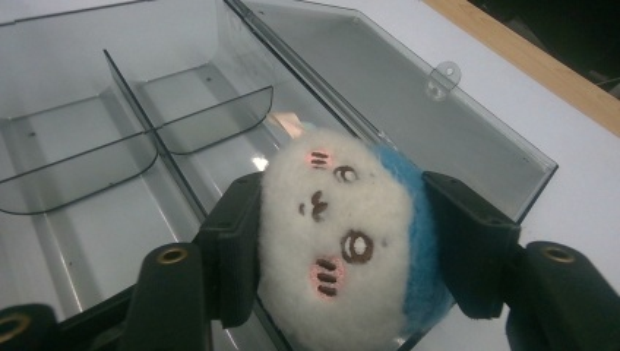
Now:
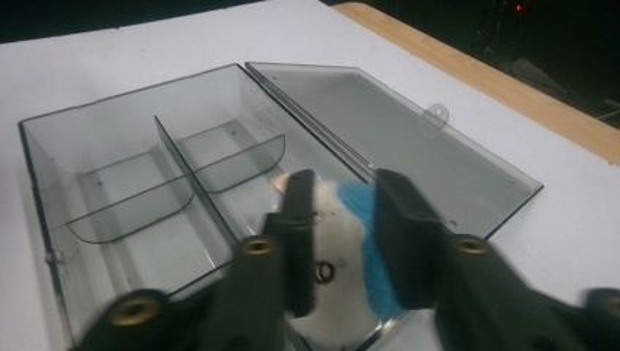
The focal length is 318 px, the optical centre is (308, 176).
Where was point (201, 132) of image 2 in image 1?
[167, 75]
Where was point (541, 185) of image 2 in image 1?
[556, 164]
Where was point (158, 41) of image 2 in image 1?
out of view
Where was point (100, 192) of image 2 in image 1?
[32, 146]
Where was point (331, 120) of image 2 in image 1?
[326, 72]
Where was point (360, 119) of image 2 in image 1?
[360, 72]
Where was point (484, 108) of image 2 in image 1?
[497, 71]
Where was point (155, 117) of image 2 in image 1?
[105, 51]
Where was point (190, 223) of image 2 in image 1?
[152, 190]
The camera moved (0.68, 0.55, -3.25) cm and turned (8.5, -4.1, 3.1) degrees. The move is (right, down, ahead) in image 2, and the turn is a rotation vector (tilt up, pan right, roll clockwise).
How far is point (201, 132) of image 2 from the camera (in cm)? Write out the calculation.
Same point in image 1: (167, 75)
Lens distortion: small
With the camera's turn undone = (167, 75) rotated by (-8.5, 4.1, -3.1) degrees = (194, 134)
Shift in x = 194 - 201 = -7 px, too small to triangulate
Estimated depth ≈ 23.1 cm
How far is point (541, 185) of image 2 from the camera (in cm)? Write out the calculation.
Same point in image 1: (556, 164)
Lens distortion: small
With the camera's turn undone = (556, 164) rotated by (-8.5, 4.1, -3.1) degrees = (596, 197)
Shift in x = 596 - 541 = 55 px
Pixels from centre = 596 - 308 = 288 px
Depth = (focal length · move right - pixels from centre · move ahead) / shift = (318 · 0.68 - 288 · (-3.25)) / 55 = (216.24 - (-936)) / 55 = 1152.24 / 55 = 20.9 cm
